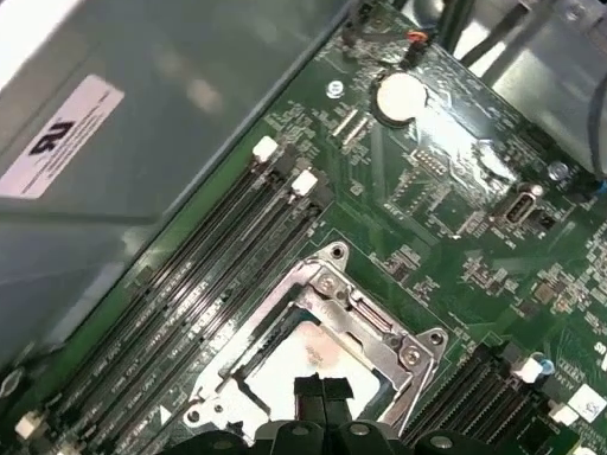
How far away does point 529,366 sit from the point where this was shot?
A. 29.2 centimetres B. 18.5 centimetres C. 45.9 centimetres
B
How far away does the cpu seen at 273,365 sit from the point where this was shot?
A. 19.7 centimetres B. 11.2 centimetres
A
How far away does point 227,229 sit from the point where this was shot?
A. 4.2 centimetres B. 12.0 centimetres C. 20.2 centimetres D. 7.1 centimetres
C
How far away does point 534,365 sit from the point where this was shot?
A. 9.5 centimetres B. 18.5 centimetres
B
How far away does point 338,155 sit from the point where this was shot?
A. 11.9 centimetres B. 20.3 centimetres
B
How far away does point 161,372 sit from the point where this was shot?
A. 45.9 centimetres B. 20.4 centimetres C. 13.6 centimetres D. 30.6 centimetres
B
